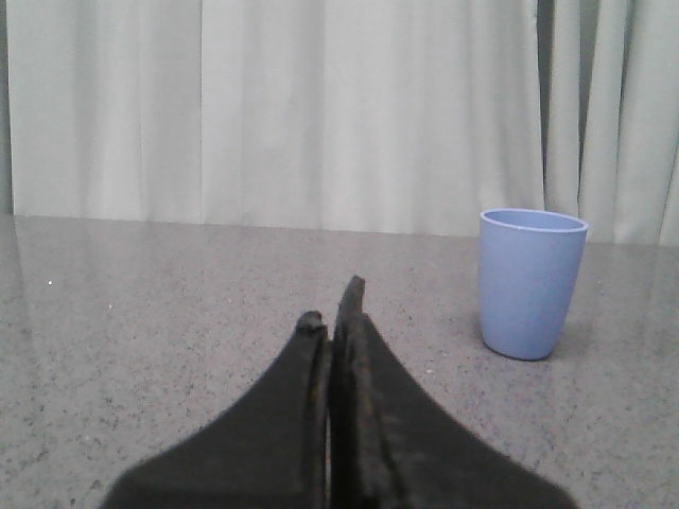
Camera distance of the point at (476,443)?
~71 millimetres
From the camera, how far is the point at (598,53)?
~739 millimetres
What's the camera depth reading for the point at (209,300)?
~499 millimetres
